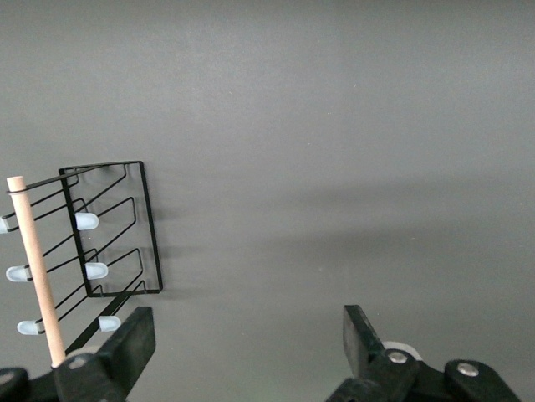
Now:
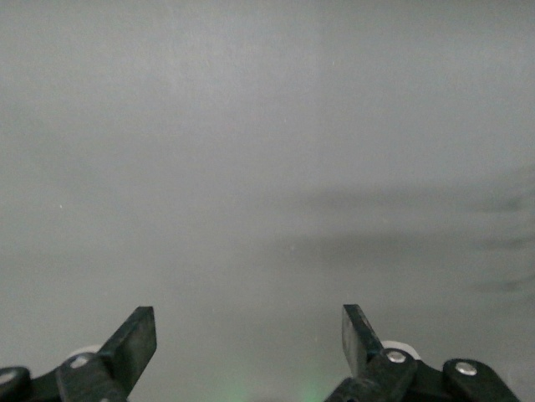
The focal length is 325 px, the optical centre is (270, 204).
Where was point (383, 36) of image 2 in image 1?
[404, 57]
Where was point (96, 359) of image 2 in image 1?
on the gripper
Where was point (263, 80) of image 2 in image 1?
[286, 106]
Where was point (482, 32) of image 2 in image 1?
[504, 47]
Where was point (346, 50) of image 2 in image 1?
[367, 73]
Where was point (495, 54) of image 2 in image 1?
[518, 69]
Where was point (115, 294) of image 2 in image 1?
hidden
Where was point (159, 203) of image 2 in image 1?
[185, 230]
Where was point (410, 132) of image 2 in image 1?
[435, 150]
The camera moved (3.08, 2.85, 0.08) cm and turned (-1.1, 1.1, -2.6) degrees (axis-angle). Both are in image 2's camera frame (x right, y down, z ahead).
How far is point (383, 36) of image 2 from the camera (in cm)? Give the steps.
In image 1: (404, 57)
Lens distortion: small
Corrected for the turn = (404, 57) rotated by (1.1, -1.1, 2.6) degrees = (405, 57)
Shift in x = 405 - 383 = 22 px
Pixels from centre = 405 - 270 = 135 px
Depth = (focal length × move right - pixels from centre × move ahead) / shift = (325 × 3.08 - 135 × 0.08) / 22 = (1001 - 10.8) / 22 = 990.2 / 22 = 45.0 cm
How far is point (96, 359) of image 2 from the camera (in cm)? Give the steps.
In image 1: it moves with the camera, so can't triangulate
Depth ≈ 10.9 cm
